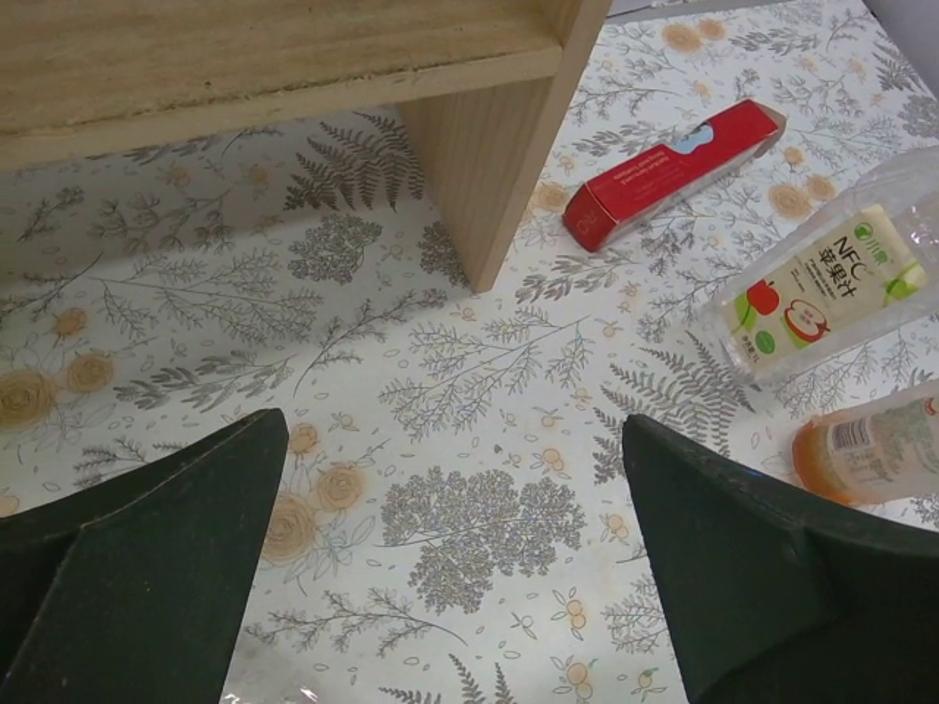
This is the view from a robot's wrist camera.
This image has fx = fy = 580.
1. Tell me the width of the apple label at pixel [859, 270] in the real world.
51 mm
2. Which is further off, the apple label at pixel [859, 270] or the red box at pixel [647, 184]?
the red box
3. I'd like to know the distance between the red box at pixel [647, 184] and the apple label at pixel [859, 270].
163 mm
